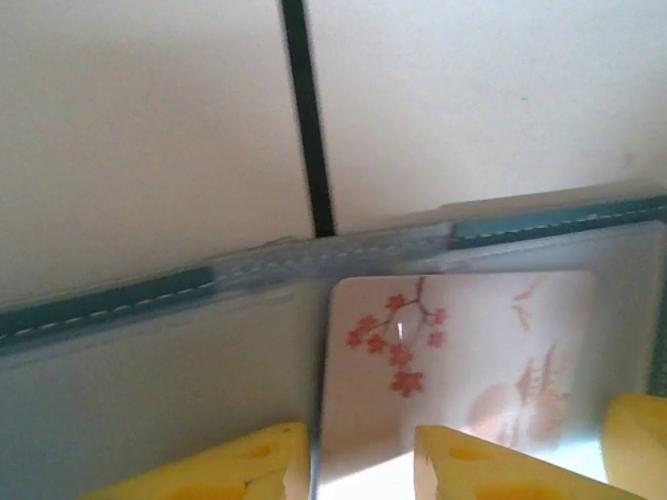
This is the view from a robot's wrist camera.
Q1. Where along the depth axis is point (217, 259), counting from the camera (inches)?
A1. 3.4 in

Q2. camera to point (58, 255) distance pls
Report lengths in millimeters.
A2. 79 mm

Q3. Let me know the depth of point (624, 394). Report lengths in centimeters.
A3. 11.3 cm

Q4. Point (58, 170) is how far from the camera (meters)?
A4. 0.076 m

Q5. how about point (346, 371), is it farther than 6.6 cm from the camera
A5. yes

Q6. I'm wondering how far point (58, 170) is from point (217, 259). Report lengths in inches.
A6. 1.0 in

